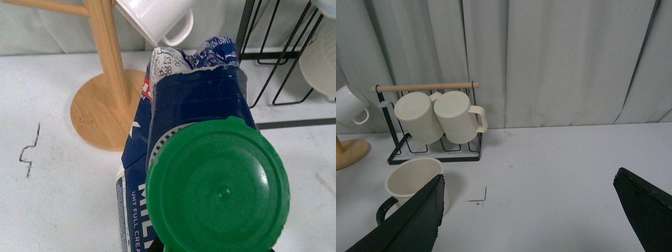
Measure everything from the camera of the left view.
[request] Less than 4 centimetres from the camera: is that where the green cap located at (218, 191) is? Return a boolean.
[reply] False
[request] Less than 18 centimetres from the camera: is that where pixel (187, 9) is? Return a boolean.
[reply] False
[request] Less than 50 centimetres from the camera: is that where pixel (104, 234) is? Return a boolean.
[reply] True
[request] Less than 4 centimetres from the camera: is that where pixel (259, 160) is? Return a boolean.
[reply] False
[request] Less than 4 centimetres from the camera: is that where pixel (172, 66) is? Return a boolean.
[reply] False
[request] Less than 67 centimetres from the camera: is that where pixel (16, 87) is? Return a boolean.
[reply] True
